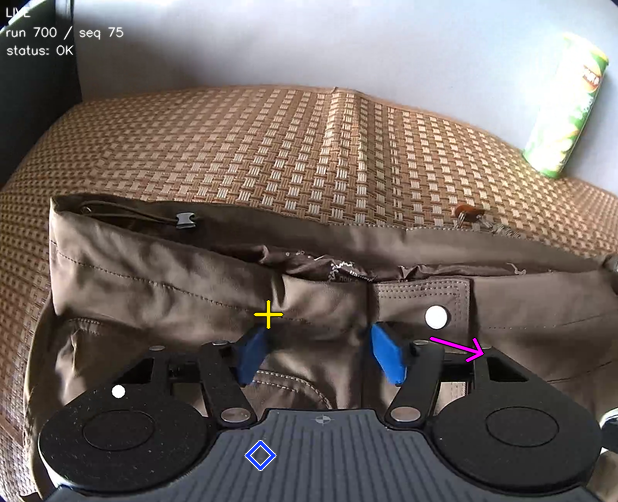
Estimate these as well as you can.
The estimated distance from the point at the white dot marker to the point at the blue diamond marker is 4.5 cm.
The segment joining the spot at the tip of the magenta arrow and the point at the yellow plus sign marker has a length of 10.5 cm.
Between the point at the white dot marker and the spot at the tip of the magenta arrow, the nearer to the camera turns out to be the point at the white dot marker.
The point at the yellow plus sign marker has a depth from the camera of 14.9 cm.
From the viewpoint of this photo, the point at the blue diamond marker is 4.8 cm away.
